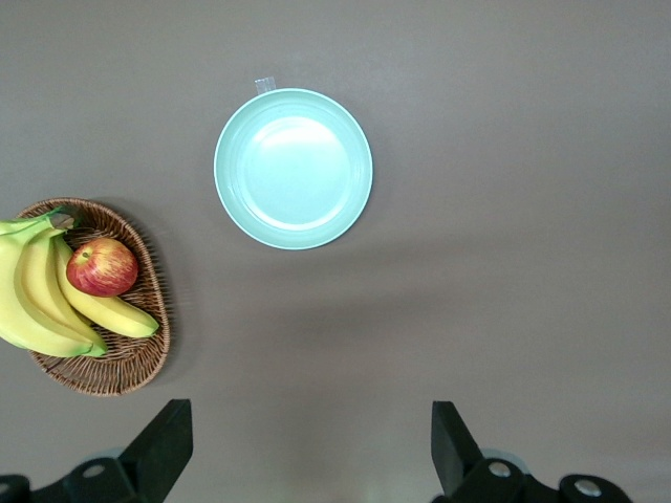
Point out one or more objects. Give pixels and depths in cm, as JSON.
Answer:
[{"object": "plate", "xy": [295, 168], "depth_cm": 52.0}, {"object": "basket", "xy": [116, 367], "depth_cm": 57.6}]

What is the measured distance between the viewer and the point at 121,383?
569 millimetres

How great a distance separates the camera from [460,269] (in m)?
0.550

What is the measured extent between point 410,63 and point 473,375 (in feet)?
1.415

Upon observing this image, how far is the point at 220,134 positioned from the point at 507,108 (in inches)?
14.32

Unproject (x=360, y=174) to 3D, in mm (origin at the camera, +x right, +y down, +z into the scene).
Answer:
(27, -103, 512)

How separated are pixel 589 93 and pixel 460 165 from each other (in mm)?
177

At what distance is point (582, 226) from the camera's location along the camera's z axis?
534mm

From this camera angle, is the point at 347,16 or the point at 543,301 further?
the point at 543,301

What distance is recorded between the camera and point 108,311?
0.521 meters

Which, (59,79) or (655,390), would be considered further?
(655,390)

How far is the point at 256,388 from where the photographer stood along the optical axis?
0.594m

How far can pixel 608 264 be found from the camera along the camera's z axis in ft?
1.788

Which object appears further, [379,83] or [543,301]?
[543,301]

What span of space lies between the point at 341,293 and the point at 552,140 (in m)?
0.336

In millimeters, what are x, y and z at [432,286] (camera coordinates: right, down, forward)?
(128, 42, 556)

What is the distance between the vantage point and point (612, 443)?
0.602m

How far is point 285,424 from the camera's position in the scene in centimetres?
60.7
